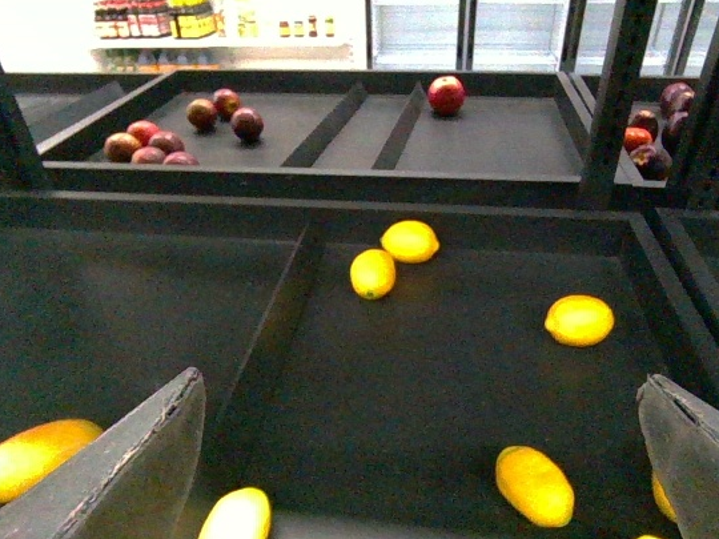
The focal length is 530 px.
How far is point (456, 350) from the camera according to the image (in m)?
0.70

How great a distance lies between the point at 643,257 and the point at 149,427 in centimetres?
81.7

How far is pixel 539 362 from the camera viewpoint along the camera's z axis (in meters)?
0.67

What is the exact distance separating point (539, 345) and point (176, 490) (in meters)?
0.67

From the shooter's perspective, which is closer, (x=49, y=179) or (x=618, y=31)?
(x=618, y=31)

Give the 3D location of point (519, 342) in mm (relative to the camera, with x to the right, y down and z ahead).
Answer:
(217, 99, 707)

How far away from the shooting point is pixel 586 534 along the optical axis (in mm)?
480

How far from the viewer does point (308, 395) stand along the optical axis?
25.42 inches

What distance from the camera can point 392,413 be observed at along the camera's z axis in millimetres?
618

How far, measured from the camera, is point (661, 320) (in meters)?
0.68

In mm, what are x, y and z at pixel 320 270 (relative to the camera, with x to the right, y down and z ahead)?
(-63, 2, 869)

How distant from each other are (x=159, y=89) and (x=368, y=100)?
637mm

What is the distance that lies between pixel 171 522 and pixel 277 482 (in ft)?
1.62

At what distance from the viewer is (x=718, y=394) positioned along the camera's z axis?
0.54 m

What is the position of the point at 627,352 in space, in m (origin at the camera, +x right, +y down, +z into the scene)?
(0.354, 0.109, 0.683)

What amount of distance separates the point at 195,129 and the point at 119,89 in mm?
481

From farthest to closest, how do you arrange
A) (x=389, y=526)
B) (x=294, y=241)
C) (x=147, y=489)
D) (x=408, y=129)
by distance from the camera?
(x=408, y=129), (x=294, y=241), (x=389, y=526), (x=147, y=489)

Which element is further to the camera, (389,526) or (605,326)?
(605,326)

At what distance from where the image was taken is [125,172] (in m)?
1.07

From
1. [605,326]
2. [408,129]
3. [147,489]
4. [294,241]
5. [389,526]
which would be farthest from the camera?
[408,129]

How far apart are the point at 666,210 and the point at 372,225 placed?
484 millimetres

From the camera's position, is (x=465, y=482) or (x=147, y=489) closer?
(x=147, y=489)

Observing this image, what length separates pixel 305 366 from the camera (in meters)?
0.69
